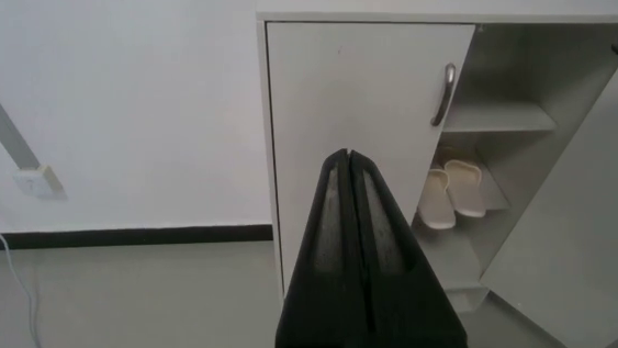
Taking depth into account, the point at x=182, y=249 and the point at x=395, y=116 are 0.881 m apart.
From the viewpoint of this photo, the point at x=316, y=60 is 0.447 m away.
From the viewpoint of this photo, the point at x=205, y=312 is 1.012 m away.
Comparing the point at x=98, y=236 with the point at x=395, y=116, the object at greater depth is the point at x=98, y=236.
